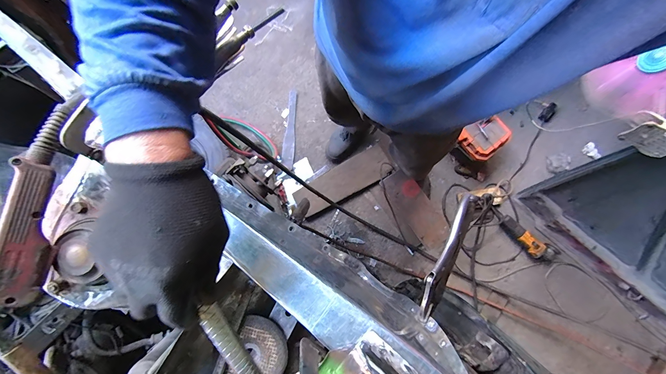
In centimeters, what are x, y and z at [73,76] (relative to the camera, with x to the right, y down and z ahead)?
(-33.8, -14.4, 36.9)

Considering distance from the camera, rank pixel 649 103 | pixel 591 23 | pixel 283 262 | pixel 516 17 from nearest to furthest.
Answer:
pixel 591 23, pixel 516 17, pixel 283 262, pixel 649 103

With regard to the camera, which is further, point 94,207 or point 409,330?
point 409,330

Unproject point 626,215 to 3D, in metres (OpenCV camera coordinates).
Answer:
(1.088, 0.105, 1.050)

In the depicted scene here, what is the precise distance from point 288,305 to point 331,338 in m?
0.06

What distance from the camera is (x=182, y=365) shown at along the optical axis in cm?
36.0

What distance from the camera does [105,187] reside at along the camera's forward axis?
13.91 inches

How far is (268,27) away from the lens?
5.316ft

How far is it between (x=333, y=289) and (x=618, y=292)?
1.63 m

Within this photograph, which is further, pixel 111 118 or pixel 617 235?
pixel 617 235

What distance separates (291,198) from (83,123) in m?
1.06

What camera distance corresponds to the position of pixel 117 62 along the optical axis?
0.21 meters

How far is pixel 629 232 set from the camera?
42.98 inches

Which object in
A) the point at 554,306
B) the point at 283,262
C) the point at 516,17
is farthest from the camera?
the point at 554,306

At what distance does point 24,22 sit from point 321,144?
106.0 cm

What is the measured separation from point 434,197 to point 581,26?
46.93 inches

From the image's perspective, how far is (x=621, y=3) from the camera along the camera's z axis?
0.637ft

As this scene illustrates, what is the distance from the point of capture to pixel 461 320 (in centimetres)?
51.7

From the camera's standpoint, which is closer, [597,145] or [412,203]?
[412,203]

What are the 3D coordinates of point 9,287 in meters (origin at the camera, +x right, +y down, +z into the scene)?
(-0.336, 0.104, 0.294)

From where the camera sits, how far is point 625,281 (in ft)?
4.00

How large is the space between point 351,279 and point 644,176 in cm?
110.7

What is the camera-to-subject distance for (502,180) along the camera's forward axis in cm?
137.8
